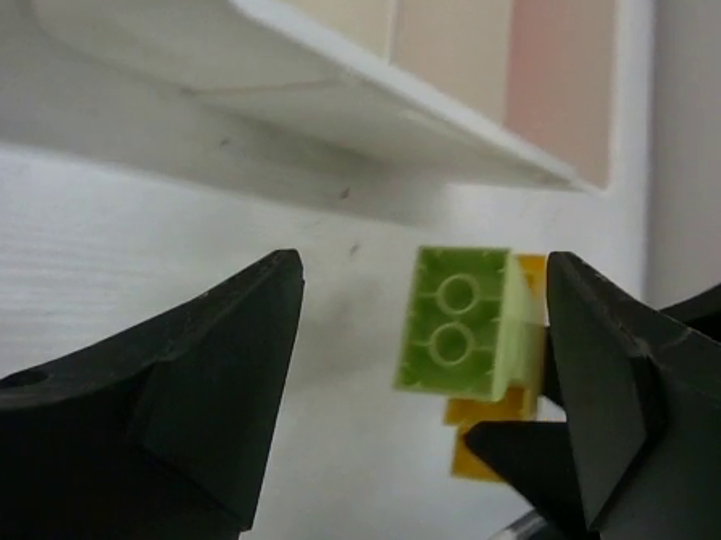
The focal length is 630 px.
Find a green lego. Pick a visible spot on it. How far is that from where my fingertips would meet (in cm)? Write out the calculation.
Where the fingertips would meet: pixel (432, 263), depth: about 14.9 cm
Green lego: pixel (473, 310), depth: about 19.2 cm
Ahead = object depth - fingertip depth = 19.2 - 14.9 = 4.3 cm
Right of the fingertips: about 1.1 cm
Down from the fingertips: about 1.9 cm
Total distance = sqrt(ahead^2 + right^2 + down^2) = sqrt(4.3^2 + 1.1^2 + 1.9^2) = 4.8 cm
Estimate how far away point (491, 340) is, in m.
0.190
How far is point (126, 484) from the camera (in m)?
0.071
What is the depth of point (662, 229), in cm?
80.6
